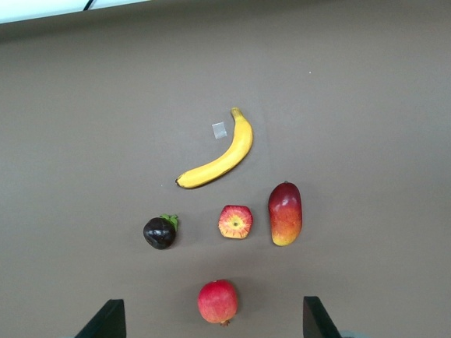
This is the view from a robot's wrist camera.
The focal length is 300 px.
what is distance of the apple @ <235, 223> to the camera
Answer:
Roughly 55.7 centimetres
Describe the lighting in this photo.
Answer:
Dim and fairly even, with soft shadows.
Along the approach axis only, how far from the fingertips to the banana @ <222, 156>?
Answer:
Roughly 42.4 centimetres
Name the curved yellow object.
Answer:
A banana.
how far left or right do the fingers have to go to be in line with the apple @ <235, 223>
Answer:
1.0 centimetres right
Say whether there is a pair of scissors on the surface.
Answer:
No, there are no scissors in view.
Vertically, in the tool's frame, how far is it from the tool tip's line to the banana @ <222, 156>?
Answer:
8.9 centimetres up
